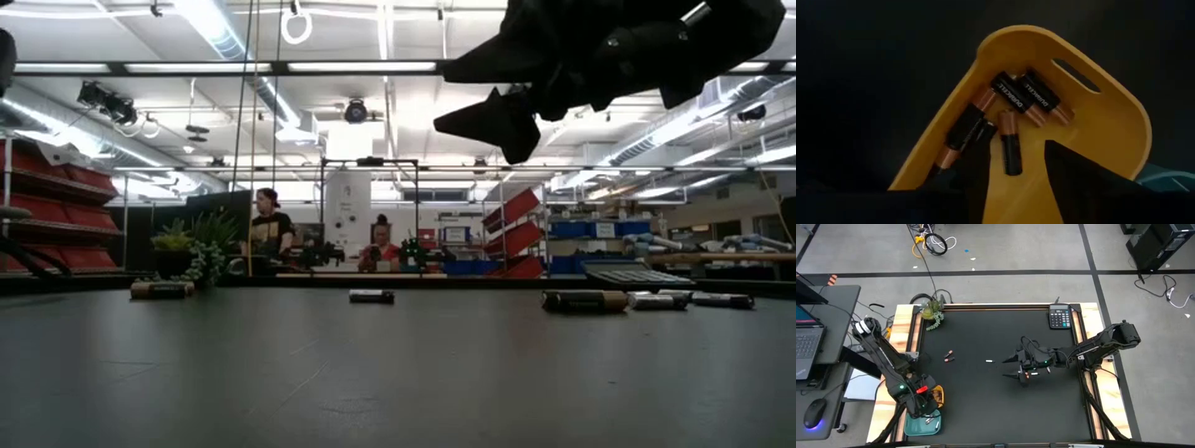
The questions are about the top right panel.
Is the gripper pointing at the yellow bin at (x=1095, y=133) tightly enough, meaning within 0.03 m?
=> nope
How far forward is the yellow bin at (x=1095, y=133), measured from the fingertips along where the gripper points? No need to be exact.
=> 3 cm ahead.
